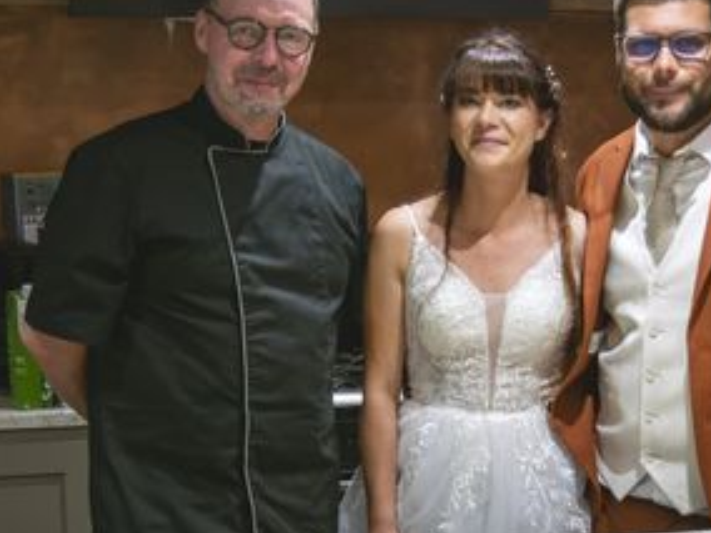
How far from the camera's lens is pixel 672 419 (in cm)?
240

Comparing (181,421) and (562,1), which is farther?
(562,1)

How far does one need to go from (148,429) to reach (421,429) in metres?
0.45

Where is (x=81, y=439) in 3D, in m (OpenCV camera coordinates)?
(-0.59, 0.38, 3.42)

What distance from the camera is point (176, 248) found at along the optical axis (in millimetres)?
2508

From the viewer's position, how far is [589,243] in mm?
2509

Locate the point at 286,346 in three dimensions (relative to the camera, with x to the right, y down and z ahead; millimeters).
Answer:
(-111, 131, 2540)

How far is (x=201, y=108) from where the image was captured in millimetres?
2565

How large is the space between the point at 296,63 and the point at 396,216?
32cm

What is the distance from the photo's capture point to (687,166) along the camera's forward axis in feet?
8.08

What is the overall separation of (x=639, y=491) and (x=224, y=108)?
91cm

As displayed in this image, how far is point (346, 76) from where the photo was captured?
4.00m

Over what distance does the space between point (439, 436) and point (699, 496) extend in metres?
0.45

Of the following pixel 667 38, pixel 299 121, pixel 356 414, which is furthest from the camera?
pixel 299 121

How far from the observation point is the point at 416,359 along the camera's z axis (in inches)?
104

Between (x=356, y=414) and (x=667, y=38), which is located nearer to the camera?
(x=667, y=38)

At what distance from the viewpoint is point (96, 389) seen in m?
2.57

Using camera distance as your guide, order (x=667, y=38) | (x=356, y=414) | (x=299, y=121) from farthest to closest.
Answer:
1. (x=299, y=121)
2. (x=356, y=414)
3. (x=667, y=38)

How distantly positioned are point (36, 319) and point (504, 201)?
2.58 feet

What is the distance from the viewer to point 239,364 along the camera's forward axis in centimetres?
252

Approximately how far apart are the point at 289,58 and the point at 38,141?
153cm

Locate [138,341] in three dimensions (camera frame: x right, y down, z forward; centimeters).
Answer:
(-35, 12, 253)

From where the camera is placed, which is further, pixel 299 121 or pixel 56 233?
pixel 299 121
